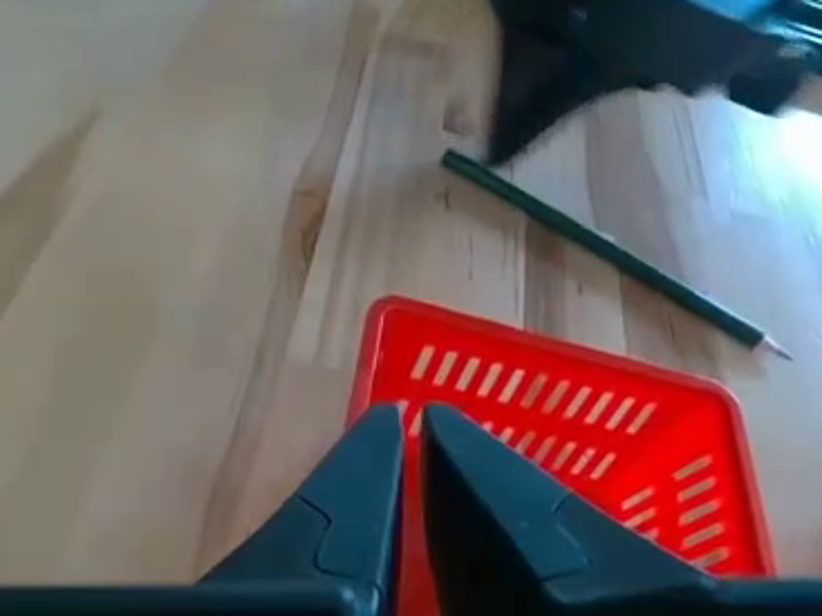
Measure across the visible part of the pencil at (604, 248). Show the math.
True span ≈ 17.4 cm
Edge pixels: (446, 155), (789, 357)
Span in pixels = √((789 - 446)² + (357 - 155)²) = 398 px
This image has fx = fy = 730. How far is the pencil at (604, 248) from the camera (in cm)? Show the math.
Depth = focal length × true span / span in pixels = 730 × 17.4 / 398 = 31.9 cm
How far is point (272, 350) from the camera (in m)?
0.252
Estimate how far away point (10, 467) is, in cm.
20.7
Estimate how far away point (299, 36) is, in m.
0.372
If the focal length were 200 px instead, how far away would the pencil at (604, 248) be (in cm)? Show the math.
Depth = focal length × true span / span in pixels = 200 × 17.4 / 398 = 8.7 cm
